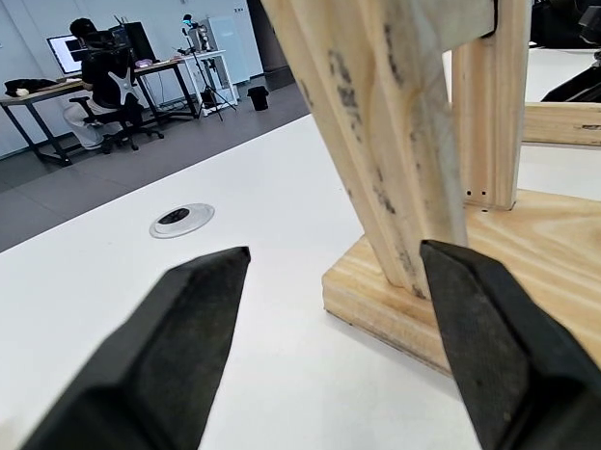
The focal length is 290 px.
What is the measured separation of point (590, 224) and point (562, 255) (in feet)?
0.13

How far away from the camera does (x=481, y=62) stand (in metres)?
0.15

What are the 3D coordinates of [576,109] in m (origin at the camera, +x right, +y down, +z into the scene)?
(0.270, -0.114, 0.272)

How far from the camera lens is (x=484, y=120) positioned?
16.5 centimetres

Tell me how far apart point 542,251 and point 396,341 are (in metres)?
0.10

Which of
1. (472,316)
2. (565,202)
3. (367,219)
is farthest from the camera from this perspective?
(565,202)

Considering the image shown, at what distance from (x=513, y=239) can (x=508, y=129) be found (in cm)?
6.3

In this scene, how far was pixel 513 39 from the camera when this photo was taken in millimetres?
139

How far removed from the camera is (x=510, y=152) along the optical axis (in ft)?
0.54

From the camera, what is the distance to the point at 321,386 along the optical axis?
144 millimetres

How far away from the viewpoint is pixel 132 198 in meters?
0.38

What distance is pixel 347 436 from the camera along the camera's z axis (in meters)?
0.12

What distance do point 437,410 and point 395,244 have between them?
0.08m

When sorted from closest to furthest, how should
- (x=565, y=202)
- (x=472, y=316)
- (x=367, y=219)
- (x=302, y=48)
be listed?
(x=472, y=316), (x=302, y=48), (x=367, y=219), (x=565, y=202)

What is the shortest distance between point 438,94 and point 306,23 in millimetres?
44

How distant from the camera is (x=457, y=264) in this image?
70mm

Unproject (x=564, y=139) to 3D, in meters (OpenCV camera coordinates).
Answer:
(0.273, -0.089, 0.289)

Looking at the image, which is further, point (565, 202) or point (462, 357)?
point (565, 202)

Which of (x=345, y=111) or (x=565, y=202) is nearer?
(x=345, y=111)

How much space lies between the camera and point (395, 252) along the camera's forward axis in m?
0.13

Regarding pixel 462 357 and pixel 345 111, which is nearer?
pixel 462 357

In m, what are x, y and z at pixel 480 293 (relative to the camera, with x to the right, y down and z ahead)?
(0.039, 0.015, 0.060)

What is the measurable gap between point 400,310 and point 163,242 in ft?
0.78
